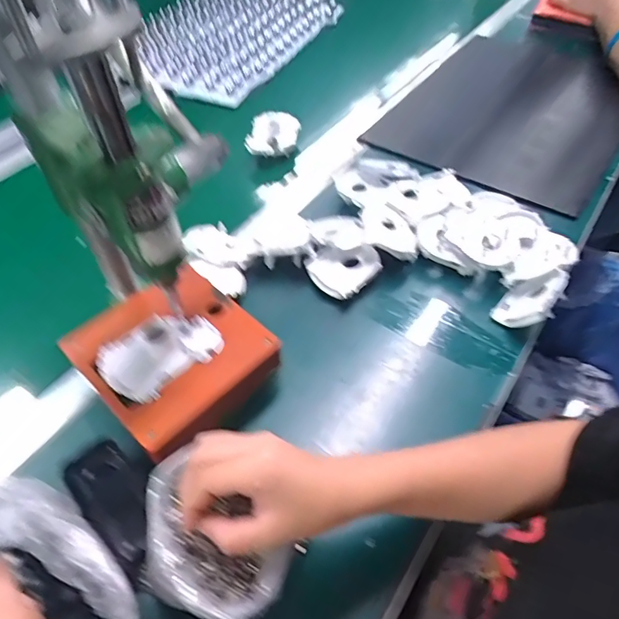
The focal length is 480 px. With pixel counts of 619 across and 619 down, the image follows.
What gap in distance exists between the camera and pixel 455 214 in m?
0.596

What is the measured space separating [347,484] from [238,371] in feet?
0.529

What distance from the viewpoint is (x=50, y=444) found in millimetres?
437

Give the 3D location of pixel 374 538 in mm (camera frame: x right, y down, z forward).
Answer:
(54, 193, 402)

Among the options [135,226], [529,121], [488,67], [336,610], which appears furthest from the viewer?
[529,121]

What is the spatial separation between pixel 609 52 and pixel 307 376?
700 millimetres

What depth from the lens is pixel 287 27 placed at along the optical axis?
0.998 meters

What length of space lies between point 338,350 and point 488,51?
502 mm

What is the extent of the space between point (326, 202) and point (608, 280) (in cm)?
49.3

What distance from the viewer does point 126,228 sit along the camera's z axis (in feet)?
1.098

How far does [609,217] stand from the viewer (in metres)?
0.954

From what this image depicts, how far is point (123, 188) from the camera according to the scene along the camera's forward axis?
31.5cm

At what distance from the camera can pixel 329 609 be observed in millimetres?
381

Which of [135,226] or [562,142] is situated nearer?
[135,226]

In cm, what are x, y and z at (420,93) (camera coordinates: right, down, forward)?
(20.2, -39.3, 87.0)

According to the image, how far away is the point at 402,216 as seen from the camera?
60.7cm

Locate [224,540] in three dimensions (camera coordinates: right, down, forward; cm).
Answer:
(-5.3, 14.4, 29.8)

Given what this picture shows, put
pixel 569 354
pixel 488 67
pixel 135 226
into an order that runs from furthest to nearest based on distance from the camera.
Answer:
pixel 569 354, pixel 488 67, pixel 135 226

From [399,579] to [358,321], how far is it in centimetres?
25.8

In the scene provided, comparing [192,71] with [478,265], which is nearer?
[478,265]

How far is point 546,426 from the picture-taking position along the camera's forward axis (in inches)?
15.09

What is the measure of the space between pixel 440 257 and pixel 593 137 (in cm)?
50.8
